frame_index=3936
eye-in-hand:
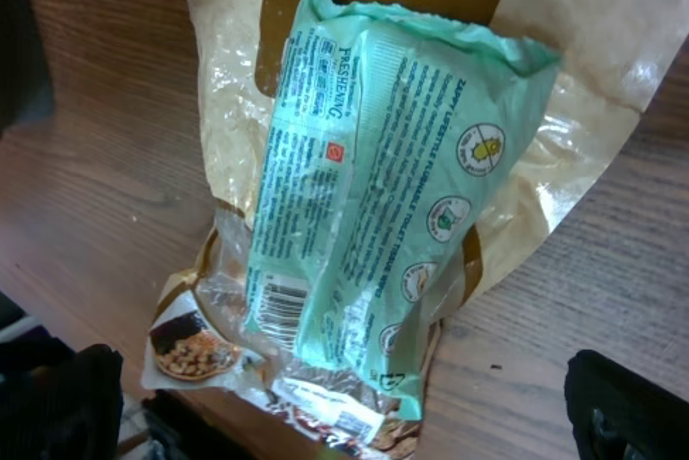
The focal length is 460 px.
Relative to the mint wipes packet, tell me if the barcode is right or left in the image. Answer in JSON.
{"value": "left"}

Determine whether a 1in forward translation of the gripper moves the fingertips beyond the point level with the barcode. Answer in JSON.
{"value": false}

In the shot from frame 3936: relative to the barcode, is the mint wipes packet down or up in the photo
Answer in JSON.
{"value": "up"}

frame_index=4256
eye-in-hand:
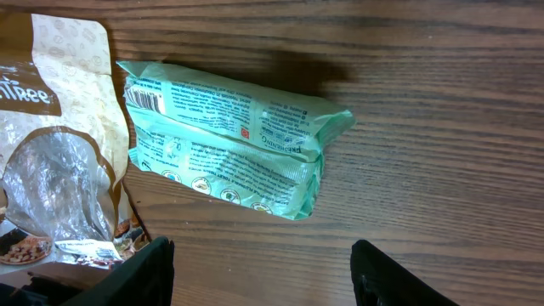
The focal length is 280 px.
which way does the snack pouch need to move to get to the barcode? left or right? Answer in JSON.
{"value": "right"}

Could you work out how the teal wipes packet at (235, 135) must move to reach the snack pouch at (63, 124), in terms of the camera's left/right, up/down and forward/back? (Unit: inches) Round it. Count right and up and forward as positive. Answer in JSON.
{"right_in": -5, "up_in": 0, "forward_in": 2}

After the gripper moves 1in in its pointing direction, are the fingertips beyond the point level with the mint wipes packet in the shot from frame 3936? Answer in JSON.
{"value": false}

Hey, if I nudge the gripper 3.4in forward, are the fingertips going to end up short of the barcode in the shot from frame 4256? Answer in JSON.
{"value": false}

